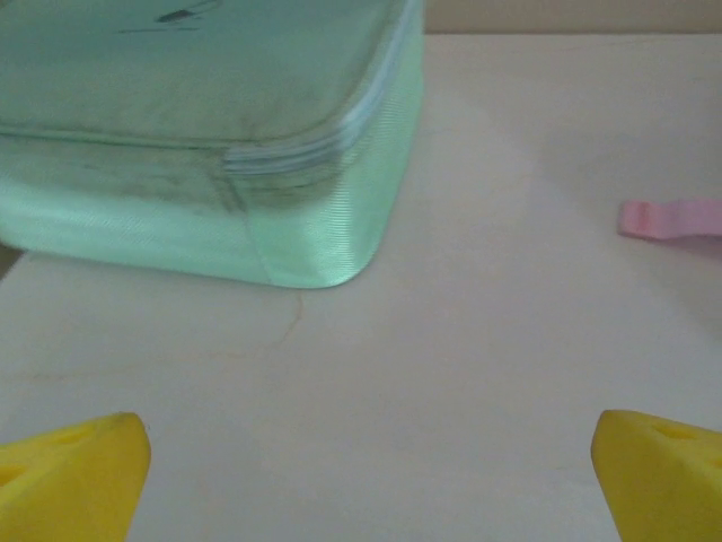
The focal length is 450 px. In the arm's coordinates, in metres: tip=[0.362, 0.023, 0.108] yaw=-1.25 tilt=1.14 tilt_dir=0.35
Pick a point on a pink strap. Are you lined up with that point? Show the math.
Pink strap: at (685, 217)
Where the gripper would land if lowered straight down: (385, 521)
Error right in the picture: about 0.164 m
Error up in the picture: about 0.137 m
Picture right, in the arm's axes = (cos(yaw), sin(yaw)) = (cos(-1.25), sin(-1.25)) = (0.315, -0.949)
Picture up, in the arm's axes = (-sin(yaw), cos(yaw)) = (0.949, 0.315)
Move = error right * picture right + error up * picture up = 0.164 * (0.315, -0.949) + 0.137 * (0.949, 0.315) = (0.182, -0.112) m
Goal = tip + move = (0.362, 0.023) + (0.182, -0.112) = (0.544, -0.089) m
Length of the move = sqrt(0.182^2 + (-0.112)^2) = 0.214 m
Lined up (within 0.02 m)? 0.214 >= 0.02, so no
